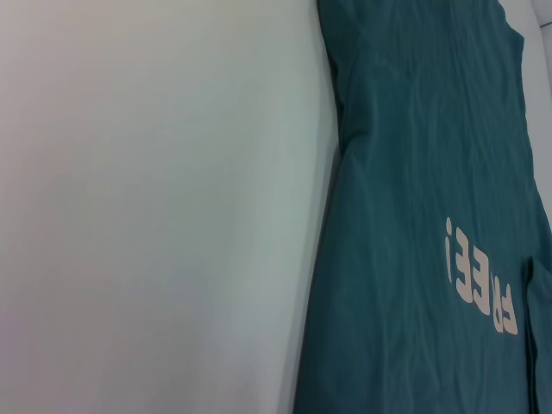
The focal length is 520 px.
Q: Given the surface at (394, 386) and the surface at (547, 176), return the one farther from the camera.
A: the surface at (547, 176)
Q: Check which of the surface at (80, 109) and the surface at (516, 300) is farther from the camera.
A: the surface at (516, 300)
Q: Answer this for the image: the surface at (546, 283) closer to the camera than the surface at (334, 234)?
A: nope
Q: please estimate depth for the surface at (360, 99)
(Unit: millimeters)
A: 280 millimetres
